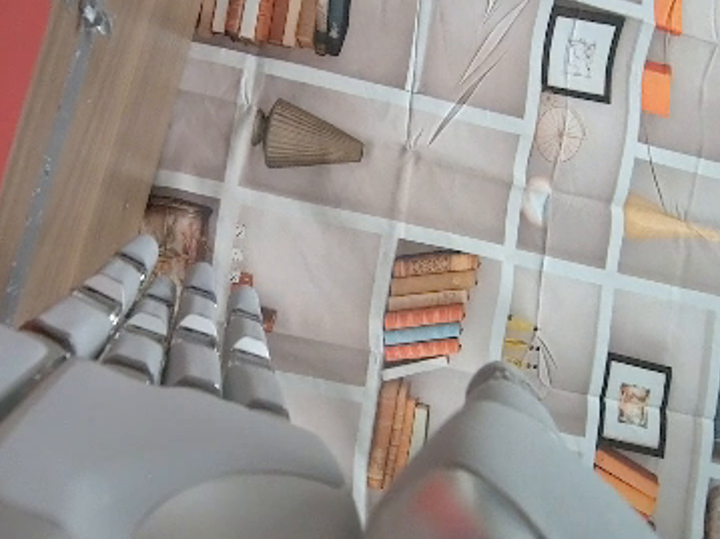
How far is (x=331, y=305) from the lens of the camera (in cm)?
53.7

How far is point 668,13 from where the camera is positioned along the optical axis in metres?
0.69

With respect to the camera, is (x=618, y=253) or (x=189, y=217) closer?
(x=189, y=217)

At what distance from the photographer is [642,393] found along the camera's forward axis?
0.67 metres

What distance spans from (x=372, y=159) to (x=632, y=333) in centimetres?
39.5

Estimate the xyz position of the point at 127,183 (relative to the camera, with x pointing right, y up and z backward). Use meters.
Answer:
(-0.210, 0.073, -0.369)

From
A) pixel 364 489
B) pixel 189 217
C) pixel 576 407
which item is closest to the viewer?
pixel 189 217

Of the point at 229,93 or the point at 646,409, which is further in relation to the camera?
the point at 646,409

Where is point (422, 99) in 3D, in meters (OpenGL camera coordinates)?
(0.068, 0.192, -0.583)

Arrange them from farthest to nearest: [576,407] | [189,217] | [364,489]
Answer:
[576,407], [364,489], [189,217]

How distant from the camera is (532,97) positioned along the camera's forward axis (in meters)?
0.63

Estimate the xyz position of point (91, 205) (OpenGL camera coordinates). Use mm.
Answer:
(-194, 44, -290)

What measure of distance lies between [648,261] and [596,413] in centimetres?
19.3

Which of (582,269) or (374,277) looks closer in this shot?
(374,277)

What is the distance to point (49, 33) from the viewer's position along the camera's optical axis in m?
0.18

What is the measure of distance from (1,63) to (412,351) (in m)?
0.51

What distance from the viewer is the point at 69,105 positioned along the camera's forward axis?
0.22 metres

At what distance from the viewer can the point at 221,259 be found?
49.2cm

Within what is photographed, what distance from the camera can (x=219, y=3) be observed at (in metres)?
0.51

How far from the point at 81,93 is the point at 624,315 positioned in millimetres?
663

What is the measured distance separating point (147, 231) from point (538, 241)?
0.48 metres

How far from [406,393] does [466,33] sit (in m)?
0.42

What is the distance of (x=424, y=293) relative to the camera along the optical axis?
1.888 feet
